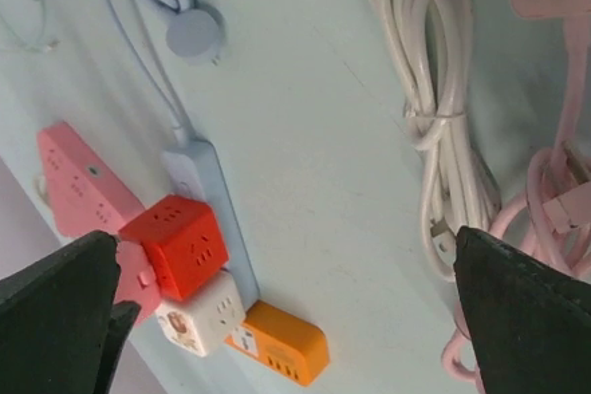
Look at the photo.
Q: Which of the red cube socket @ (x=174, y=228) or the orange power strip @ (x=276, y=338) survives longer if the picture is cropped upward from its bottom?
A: the red cube socket
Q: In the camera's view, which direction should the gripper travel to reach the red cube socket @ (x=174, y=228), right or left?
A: left
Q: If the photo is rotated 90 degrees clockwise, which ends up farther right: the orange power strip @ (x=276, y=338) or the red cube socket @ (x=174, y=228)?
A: the red cube socket
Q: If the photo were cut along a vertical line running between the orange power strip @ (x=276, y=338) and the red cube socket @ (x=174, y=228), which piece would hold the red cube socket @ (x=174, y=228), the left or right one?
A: left
